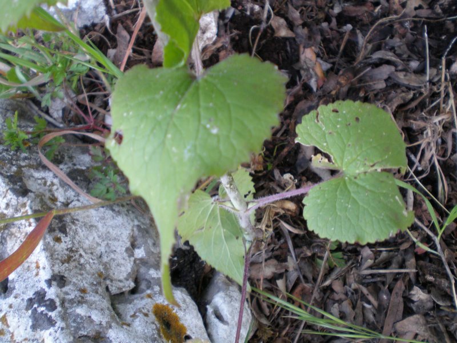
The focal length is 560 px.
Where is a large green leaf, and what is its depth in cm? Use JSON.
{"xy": [189, 130], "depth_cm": 17.7}
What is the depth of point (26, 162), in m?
0.26
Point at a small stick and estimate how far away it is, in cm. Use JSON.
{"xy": [133, 36], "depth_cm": 28.4}
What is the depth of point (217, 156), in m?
0.17
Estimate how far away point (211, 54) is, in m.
0.29
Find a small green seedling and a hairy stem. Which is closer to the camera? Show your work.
Small green seedling: pixel (104, 176), depth ≈ 26.4 cm
Hairy stem: pixel (277, 198), depth ≈ 23.4 cm
Depths: 23.4 < 26.4
Answer: hairy stem
